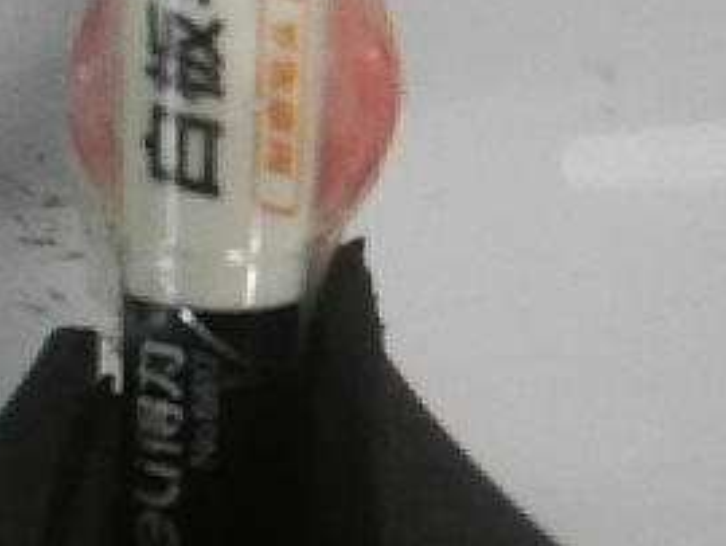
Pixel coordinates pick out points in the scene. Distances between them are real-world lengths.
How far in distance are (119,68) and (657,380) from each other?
0.421 ft

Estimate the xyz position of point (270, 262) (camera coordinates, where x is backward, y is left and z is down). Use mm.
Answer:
(-105, 7, -1)

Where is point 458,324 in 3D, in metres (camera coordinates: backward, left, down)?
(-0.197, -0.014, 0.007)

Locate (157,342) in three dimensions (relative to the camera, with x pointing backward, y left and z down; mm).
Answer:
(-105, 16, 6)

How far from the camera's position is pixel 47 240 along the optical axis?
0.590 feet

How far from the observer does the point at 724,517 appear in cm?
23.1

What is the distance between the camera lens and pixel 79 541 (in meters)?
0.090

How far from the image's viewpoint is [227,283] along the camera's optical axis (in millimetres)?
104

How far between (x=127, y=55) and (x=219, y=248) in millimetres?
17

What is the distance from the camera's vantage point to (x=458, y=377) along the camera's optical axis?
0.204m

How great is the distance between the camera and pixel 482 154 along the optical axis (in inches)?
7.00

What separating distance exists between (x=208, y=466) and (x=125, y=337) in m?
0.012

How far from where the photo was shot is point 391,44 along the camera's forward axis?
113 mm

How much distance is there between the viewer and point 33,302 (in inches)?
7.30

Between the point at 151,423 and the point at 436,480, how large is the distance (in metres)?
0.025

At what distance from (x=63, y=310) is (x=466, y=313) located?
0.058m

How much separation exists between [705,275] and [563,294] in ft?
0.066

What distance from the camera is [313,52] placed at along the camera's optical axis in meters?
0.103
